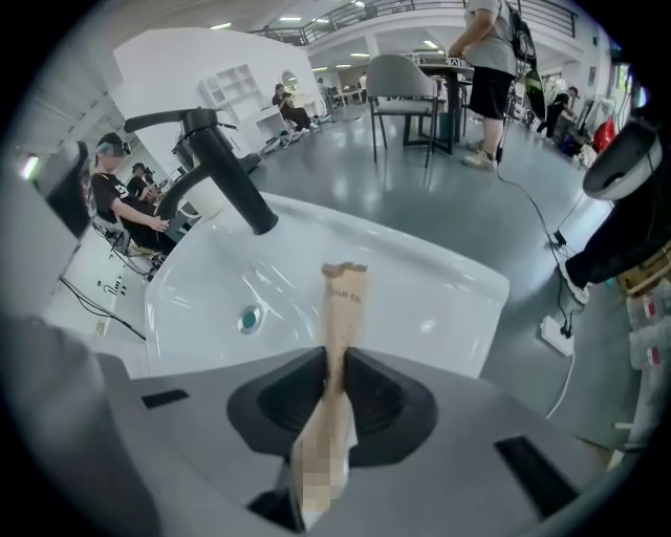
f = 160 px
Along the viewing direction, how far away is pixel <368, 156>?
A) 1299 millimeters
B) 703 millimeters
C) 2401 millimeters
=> A
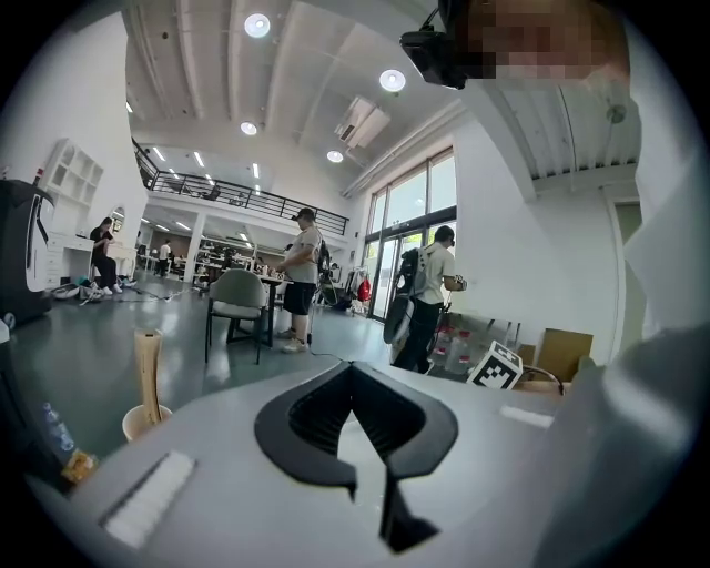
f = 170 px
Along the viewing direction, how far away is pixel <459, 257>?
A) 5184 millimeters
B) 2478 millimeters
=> B
